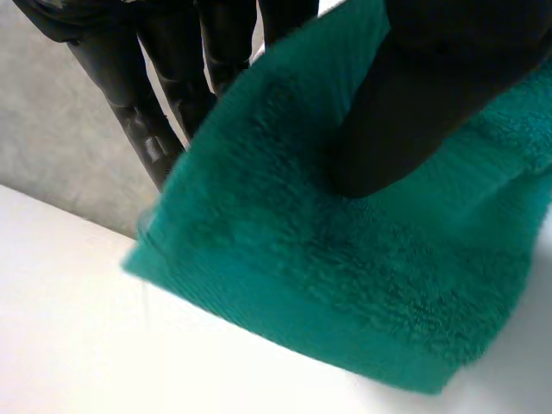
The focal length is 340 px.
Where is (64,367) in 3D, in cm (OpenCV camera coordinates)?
(-21.8, 16.2, 34.4)

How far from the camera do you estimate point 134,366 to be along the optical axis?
0.39 m

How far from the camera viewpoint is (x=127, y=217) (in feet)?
2.23

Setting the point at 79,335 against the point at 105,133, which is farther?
the point at 105,133

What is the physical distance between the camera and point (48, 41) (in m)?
0.53

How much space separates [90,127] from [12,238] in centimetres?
22.9

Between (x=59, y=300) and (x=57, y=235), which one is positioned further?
(x=57, y=235)

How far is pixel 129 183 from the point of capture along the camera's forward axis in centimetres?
65.8

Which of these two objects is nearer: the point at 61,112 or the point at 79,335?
the point at 79,335

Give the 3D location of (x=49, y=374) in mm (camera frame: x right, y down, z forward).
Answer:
(-223, 162, 330)

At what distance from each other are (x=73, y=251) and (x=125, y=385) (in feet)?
0.85

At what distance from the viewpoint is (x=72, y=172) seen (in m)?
0.61

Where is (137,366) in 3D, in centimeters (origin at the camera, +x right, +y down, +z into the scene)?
(-16.3, 18.3, 39.4)

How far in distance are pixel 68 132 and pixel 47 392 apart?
437mm

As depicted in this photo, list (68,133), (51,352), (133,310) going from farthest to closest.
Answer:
1. (68,133)
2. (133,310)
3. (51,352)

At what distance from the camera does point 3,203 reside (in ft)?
1.74

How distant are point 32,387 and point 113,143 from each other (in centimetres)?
42.9

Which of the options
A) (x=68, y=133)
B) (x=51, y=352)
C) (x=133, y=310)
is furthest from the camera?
(x=68, y=133)

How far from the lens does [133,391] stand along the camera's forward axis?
36.0 cm

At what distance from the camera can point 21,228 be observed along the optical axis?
1.638 feet

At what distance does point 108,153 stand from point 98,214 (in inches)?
4.87

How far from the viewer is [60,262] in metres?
0.48

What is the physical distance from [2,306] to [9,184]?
12.07 inches
